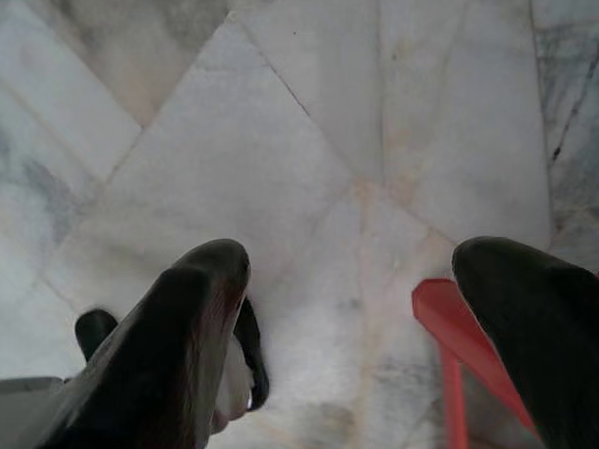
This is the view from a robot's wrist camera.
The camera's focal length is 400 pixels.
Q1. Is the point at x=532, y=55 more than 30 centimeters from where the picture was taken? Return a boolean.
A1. true

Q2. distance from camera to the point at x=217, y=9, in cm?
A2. ~63.2 centimeters

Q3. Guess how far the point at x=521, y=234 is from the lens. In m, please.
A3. ~0.634 meters

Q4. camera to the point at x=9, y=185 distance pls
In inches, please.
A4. ~25.7 inches

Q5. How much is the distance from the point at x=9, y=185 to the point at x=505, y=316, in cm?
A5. ~77.7 centimeters

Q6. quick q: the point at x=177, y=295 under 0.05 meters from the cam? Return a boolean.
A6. false

